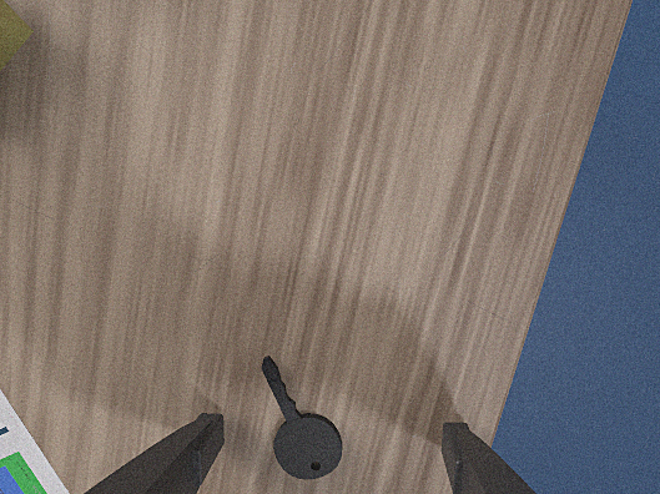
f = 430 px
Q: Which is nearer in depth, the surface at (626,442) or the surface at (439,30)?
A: The surface at (439,30).
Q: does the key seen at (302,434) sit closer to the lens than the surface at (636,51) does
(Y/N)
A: Y.
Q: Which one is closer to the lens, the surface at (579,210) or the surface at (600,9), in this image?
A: The surface at (600,9).
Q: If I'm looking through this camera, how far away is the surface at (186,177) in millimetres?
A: 158 mm.
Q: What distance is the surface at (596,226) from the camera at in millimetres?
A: 755 mm.
